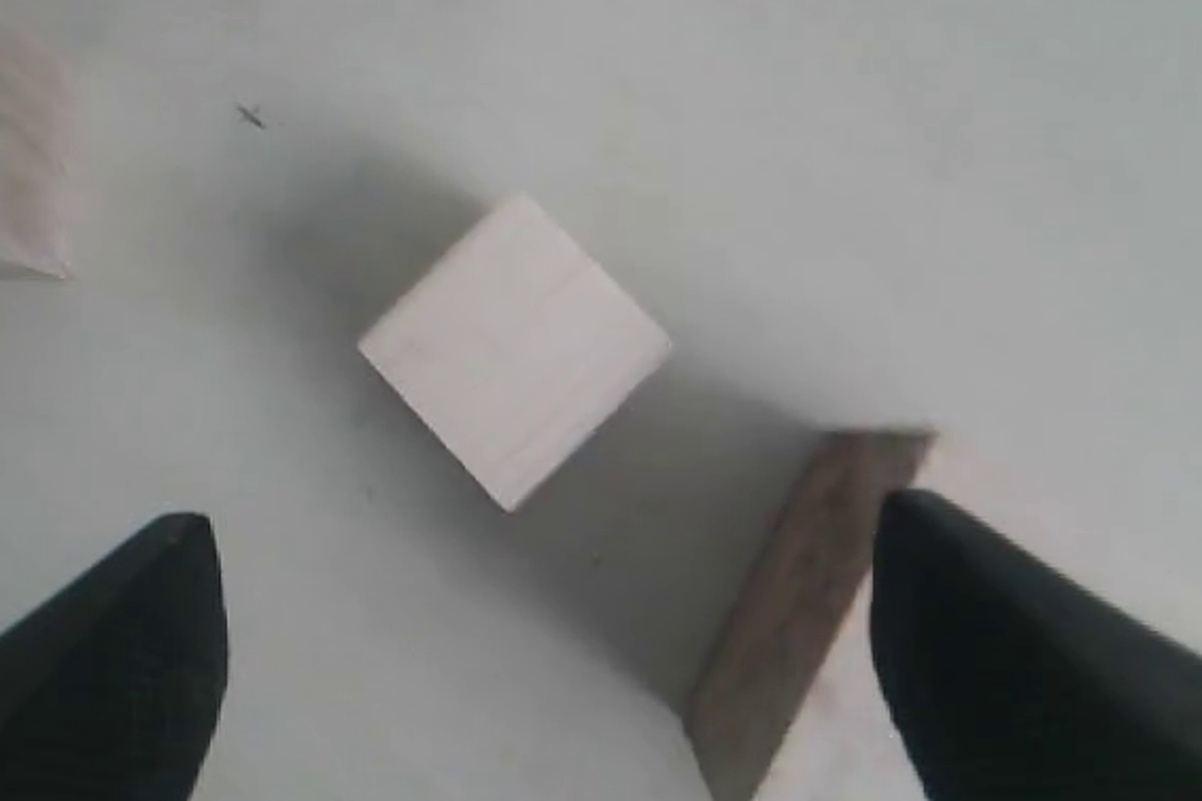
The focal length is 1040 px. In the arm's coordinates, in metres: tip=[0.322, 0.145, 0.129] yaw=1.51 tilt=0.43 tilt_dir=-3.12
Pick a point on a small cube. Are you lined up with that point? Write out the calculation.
Small cube: at (517, 345)
Where the gripper would land: (545, 479)
Error right in the image ≈ -0.007 m
Error up in the image ≈ 0.028 m
Image right, in the arm's axes = (cos(yaw), sin(yaw)) = (cos(1.51), sin(1.51)) = (0.061, 0.998)
Image up, in the arm's axes = (-sin(yaw), cos(yaw)) = (-0.998, 0.061)
Move = error right × image right + error up × image up = -0.007 × (0.061, 0.998) + 0.028 × (-0.998, 0.061) = (-0.028, -0.005) m
Target = tip + move = (0.322, 0.145) + (-0.028, -0.005) = (0.294, 0.140) m
Length of the move = √((-0.028)² + (-0.005)²) = 0.028 m
Lined up (within 0.02 m)? 0.028 ≥ 0.02, so no
